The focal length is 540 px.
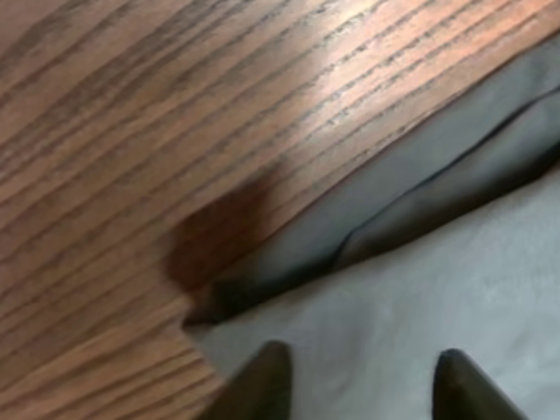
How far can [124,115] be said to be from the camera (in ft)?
0.53

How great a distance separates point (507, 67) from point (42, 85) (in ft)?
0.45

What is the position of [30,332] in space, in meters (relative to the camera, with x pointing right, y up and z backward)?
(-0.073, -0.036, -0.178)

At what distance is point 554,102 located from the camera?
0.534ft

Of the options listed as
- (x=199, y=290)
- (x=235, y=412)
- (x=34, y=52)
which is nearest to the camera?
(x=235, y=412)

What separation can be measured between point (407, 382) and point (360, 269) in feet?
0.16

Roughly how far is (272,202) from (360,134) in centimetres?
3.4

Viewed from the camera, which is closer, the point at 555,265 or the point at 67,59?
the point at 67,59

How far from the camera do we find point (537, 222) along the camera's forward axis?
0.17 metres

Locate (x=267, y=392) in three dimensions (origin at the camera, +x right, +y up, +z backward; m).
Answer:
(-0.001, -0.025, -0.077)

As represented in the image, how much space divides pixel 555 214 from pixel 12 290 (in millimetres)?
172

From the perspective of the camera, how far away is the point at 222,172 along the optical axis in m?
0.17

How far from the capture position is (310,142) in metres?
0.16

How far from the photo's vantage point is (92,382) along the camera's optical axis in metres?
0.18

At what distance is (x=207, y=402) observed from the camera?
187mm

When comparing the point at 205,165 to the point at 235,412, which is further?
the point at 205,165

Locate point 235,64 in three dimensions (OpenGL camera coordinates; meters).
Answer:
(-0.012, 0.042, -0.157)

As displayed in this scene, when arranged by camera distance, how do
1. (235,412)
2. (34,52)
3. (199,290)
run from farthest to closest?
1. (199,290)
2. (34,52)
3. (235,412)

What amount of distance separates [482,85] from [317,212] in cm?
6.6

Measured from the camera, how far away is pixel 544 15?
15.6cm

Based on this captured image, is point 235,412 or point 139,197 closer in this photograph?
point 235,412

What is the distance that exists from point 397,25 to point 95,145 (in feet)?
0.31

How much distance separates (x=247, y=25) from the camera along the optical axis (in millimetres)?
154
